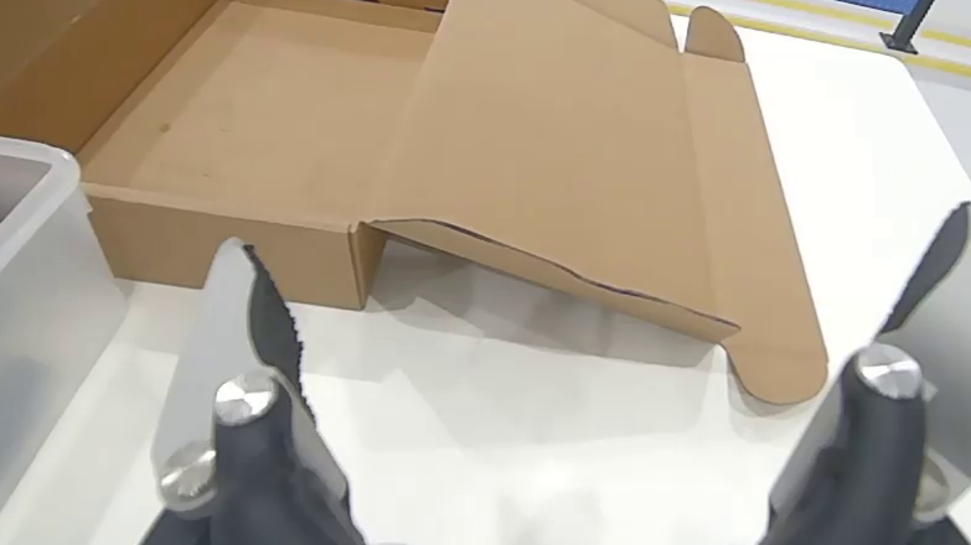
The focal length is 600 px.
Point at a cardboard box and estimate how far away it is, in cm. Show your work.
Location: (273, 86)
Endpoints: (47, 50), (780, 191)
Apparent size = √((780 − 47)² + (191 − 50)²) = 746 px
True size ≈ 47.7 cm
Distance from the camera = focal length × true size ÷ apparent size = 600 × 47.7 ÷ 746 = 38.4 cm
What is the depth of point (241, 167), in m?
0.368
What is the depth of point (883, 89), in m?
0.554
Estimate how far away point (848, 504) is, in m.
0.068
